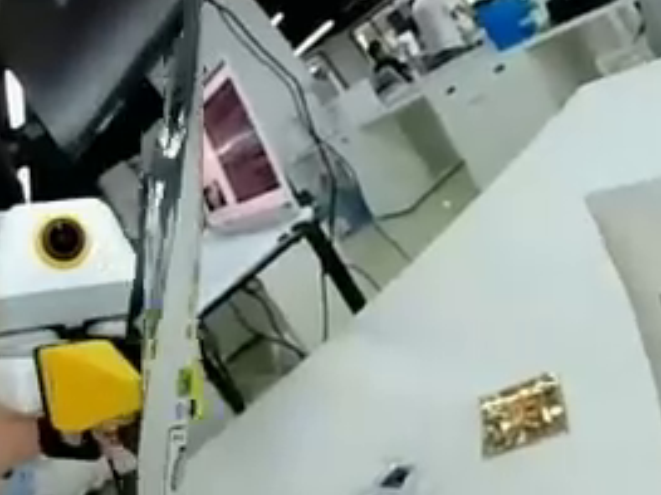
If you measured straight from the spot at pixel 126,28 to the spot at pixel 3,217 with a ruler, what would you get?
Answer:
Roughly 21.2 inches
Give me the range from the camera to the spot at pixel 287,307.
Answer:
Roughly 86.3 inches
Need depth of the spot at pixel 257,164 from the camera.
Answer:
Roughly 29.6 inches
